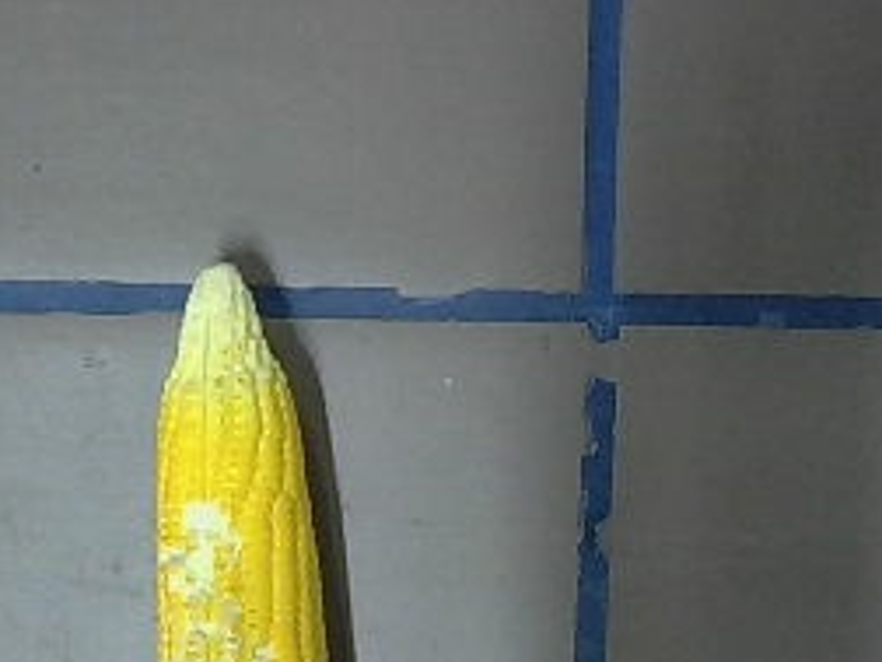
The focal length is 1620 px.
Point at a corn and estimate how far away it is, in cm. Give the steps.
Position in the image: (236, 593)
Endpoints: (157, 578), (318, 569)
Apparent span = √((318 − 157)² + (578 − 569)²) = 161 px
True span ≈ 4.7 cm
Distance from the camera = focal length × true span / apparent span = 1620 × 4.7 / 161 = 47.3 cm
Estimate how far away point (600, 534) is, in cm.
51.2
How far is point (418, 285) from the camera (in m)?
0.500
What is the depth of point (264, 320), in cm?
50.3
